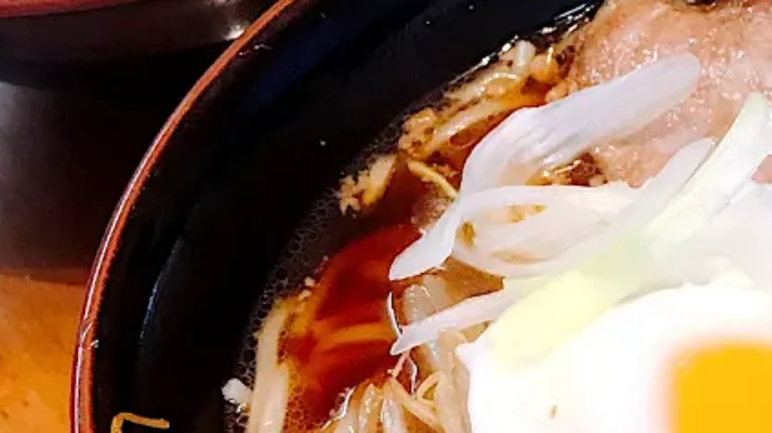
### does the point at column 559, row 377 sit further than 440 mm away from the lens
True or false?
False.

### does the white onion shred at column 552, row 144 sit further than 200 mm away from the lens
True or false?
True.

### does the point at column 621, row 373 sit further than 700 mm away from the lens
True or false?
False.

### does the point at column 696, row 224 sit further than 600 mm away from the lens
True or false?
False.

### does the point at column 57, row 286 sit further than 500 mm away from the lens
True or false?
False.

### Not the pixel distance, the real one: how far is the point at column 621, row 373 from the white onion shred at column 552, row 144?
Roughly 5.7 cm.

